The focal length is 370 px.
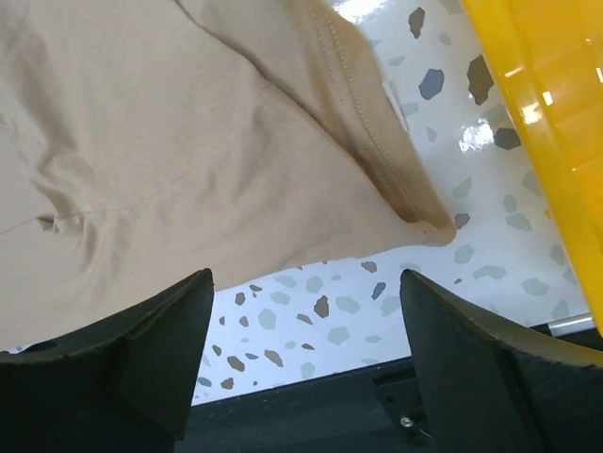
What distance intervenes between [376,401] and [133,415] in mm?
262

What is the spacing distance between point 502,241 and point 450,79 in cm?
10.0

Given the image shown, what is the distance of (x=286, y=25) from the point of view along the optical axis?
203 mm

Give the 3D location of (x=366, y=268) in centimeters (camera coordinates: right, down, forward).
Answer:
(4.0, 2.5, 25.7)

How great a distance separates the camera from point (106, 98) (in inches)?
9.88

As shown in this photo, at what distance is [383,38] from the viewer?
0.194m

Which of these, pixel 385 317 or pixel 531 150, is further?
pixel 385 317

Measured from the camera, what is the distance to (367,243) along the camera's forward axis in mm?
248

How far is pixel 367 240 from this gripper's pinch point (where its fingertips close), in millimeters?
106

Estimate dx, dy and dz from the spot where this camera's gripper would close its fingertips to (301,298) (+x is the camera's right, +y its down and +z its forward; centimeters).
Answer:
(-0.5, 3.3, 13.4)

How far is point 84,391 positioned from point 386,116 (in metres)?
0.192

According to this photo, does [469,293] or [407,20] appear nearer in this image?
[407,20]

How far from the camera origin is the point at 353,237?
0.249 meters

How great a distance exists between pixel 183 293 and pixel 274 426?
0.952 feet

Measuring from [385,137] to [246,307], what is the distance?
17.3 centimetres

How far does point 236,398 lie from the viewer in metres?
0.352

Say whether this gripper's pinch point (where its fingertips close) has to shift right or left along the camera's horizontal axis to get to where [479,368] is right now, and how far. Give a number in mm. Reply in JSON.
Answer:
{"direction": "right", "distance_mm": 39}

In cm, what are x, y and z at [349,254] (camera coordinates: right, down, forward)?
(2.7, 1.5, 25.5)

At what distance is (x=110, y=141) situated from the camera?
0.265 m

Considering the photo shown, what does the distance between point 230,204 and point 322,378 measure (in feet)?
0.546

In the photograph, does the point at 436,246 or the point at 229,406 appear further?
the point at 229,406

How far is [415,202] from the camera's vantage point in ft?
0.741

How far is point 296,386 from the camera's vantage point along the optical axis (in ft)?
1.063

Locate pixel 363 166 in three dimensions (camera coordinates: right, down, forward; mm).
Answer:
(33, -40, 226)

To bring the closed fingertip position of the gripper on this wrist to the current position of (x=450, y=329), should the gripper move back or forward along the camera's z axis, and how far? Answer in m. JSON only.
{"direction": "back", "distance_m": 0.053}

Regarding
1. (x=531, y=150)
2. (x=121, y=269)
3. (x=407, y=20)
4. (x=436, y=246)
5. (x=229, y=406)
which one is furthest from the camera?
(x=229, y=406)

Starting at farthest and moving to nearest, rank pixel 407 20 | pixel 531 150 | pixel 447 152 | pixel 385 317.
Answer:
pixel 385 317 > pixel 447 152 > pixel 407 20 > pixel 531 150
